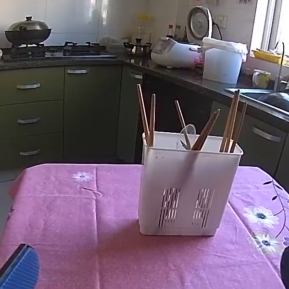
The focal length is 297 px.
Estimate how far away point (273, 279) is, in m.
0.41
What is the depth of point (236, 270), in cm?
42.1
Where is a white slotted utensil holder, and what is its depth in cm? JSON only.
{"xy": [188, 188], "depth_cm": 43.4}
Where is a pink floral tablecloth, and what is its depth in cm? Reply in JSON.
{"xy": [114, 284], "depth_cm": 37.2}
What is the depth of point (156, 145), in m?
0.45
